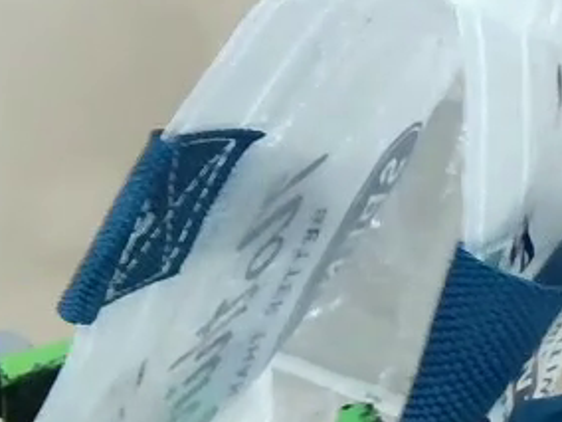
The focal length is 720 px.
Operator: Give me the range from the camera to the spot at (187, 76). A rough figure will do.
Robot: About 400 millimeters
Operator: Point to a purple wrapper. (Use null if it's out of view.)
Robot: null
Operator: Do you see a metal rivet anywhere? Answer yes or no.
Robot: No
